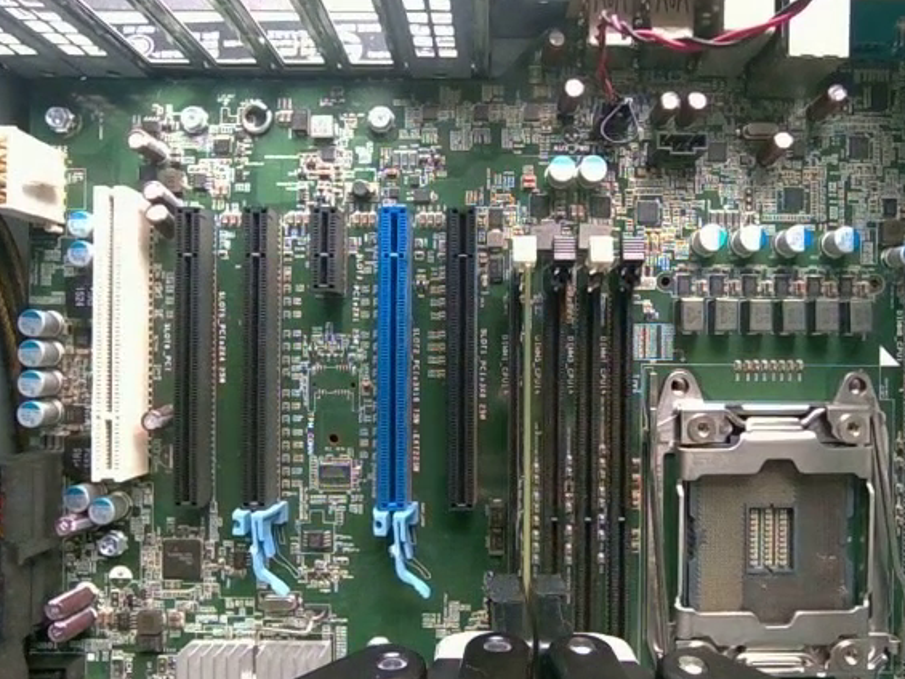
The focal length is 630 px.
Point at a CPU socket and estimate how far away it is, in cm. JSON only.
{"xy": [776, 495], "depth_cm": 19.4}
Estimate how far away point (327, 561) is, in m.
0.195
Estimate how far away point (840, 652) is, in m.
0.191
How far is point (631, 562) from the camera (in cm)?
19.4
